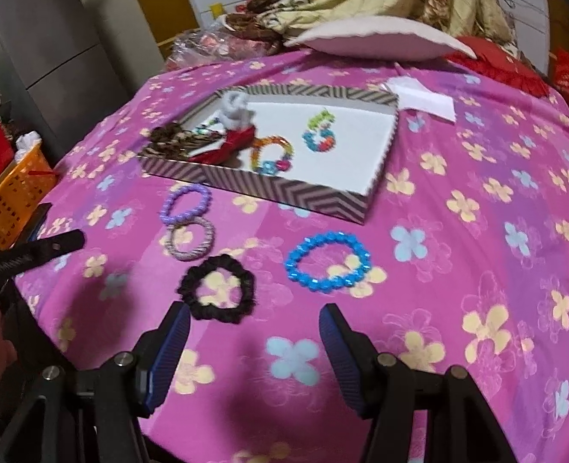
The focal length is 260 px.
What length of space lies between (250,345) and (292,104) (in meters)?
0.375

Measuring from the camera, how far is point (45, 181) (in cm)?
42.1

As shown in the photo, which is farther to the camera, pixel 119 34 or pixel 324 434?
pixel 119 34

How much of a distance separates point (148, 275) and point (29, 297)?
24.7cm

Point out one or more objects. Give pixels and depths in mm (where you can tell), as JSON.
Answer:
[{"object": "white paper", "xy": [427, 97], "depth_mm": 337}, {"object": "black scrunchie", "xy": [196, 281], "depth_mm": 216}, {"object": "white pillow", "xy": [375, 37], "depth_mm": 418}, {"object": "blue bead bracelet", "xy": [298, 274]}, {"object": "purple bead bracelet", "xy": [168, 214]}, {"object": "striped shallow box", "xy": [277, 193], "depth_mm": 252}]

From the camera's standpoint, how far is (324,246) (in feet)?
0.736

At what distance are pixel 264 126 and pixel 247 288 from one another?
0.266 m

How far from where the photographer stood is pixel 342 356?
0.292 feet

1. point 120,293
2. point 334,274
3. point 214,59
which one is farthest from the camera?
point 214,59

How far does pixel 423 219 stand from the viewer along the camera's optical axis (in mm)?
220

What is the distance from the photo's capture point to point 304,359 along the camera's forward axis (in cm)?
16.6

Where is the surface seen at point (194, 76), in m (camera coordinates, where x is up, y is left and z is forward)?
(0.513, 0.276, 0.712)

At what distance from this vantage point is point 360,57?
1.695 feet

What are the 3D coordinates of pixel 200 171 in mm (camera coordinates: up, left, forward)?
(70, 95, 283)

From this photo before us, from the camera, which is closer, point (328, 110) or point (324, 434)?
point (324, 434)

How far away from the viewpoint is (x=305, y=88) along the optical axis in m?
0.375

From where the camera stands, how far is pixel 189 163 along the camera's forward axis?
0.915ft

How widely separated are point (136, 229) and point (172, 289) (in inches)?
4.50
